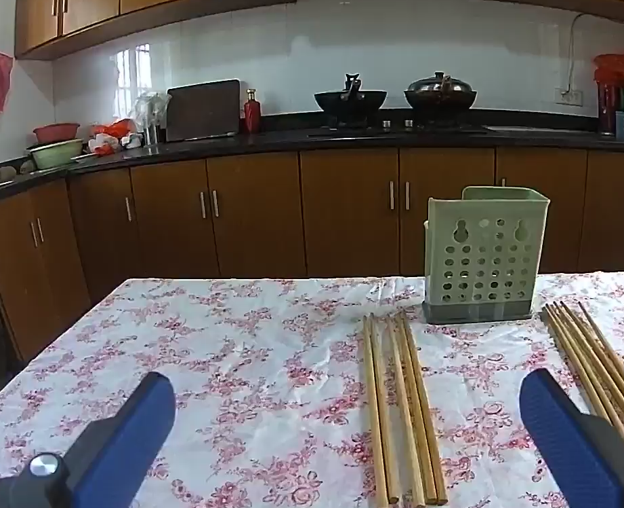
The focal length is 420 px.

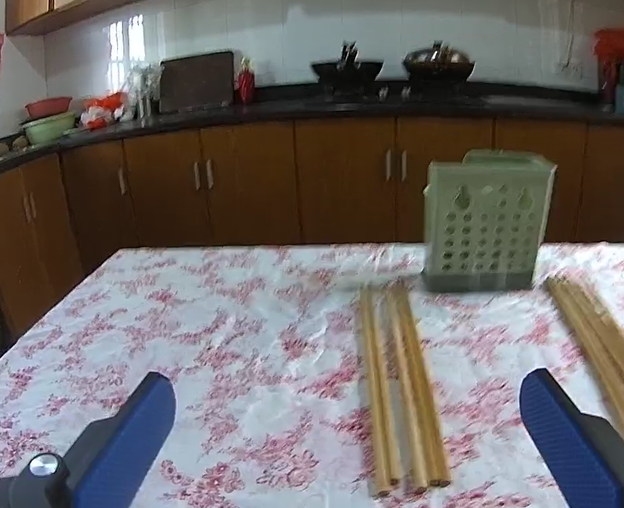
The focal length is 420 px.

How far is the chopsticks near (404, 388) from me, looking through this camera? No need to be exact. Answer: about 1 foot
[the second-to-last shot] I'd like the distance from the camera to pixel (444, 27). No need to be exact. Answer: about 6 feet
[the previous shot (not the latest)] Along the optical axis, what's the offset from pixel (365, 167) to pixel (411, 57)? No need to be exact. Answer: about 1 foot
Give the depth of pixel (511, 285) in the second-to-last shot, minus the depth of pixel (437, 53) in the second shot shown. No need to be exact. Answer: -4 feet
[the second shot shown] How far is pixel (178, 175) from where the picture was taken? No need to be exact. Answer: about 5 feet
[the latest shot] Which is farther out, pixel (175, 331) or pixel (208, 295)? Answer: pixel (208, 295)
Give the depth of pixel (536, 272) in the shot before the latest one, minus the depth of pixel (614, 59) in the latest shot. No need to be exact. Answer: -4 feet
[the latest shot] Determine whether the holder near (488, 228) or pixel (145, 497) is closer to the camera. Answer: pixel (145, 497)
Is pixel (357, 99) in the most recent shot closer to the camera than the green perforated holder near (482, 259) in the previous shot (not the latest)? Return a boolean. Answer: false
